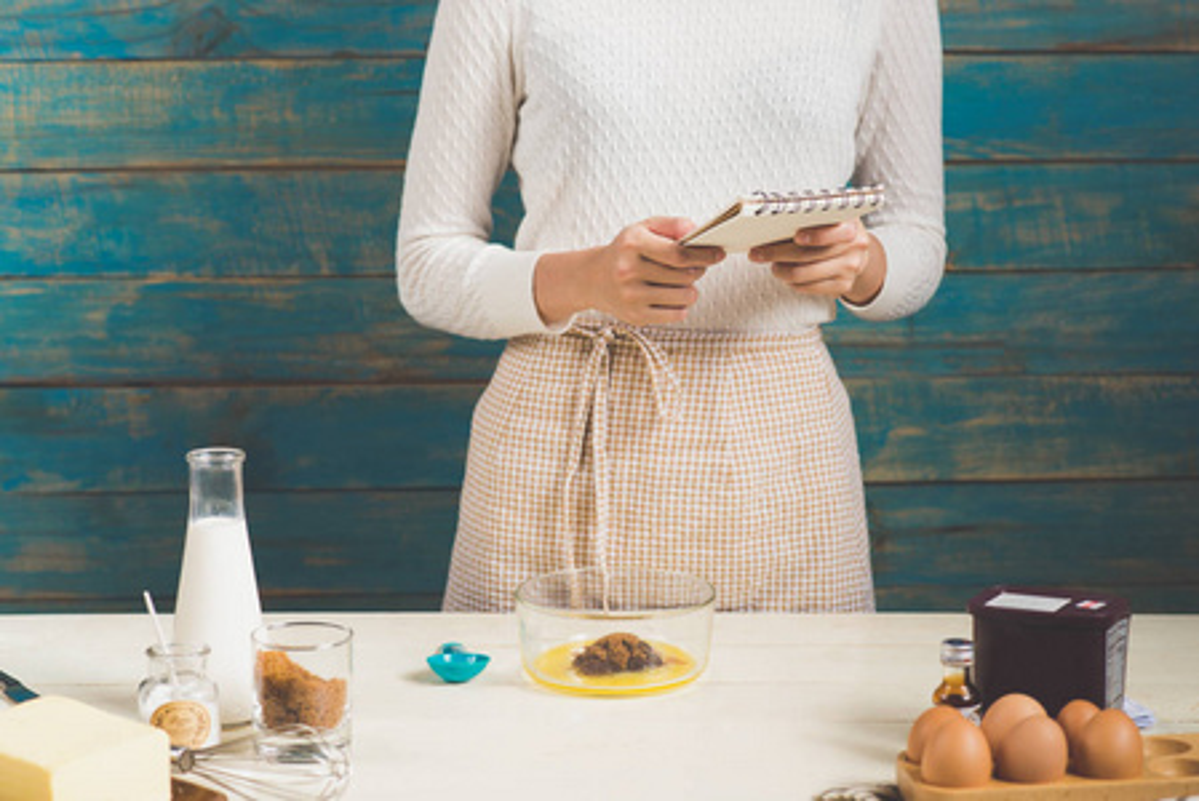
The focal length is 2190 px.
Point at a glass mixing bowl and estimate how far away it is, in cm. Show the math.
Pixel: (612, 612)
Endpoints: (522, 628), (711, 626)
Span in pixels = sqrt((711 - 522)**2 + (628 - 626)**2) = 189 px
Actual span ~ 14.6 cm
Distance = focal length * actual span / span in pixels = 2190 * 14.6 / 189 = 169.2 cm
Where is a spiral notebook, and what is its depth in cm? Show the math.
Pixel: (781, 217)
Endpoints: (679, 241), (885, 193)
Span in pixels = sqrt((885 - 679)**2 + (241 - 193)**2) = 212 px
Actual span ~ 16.3 cm
Distance = focal length * actual span / span in pixels = 2190 * 16.3 / 212 = 168.4 cm
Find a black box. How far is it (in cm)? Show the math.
Pixel: (1050, 644)
Endpoints: (976, 636), (1125, 655)
Span in pixels = sqrt((1125 - 976)**2 + (655 - 636)**2) = 150 px
Actual span ~ 10.7 cm
Distance = focal length * actual span / span in pixels = 2190 * 10.7 / 150 = 156.2 cm
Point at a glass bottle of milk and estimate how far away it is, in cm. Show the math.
Pixel: (220, 580)
Endpoints: (212, 449), (230, 724)
Span in pixels = sqrt((230 - 212)**2 + (724 - 449)**2) = 276 px
Actual span ~ 20.5 cm
Distance = focal length * actual span / span in pixels = 2190 * 20.5 / 276 = 162.7 cm
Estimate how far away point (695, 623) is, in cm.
167.3
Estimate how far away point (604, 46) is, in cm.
201.6
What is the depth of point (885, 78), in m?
2.123
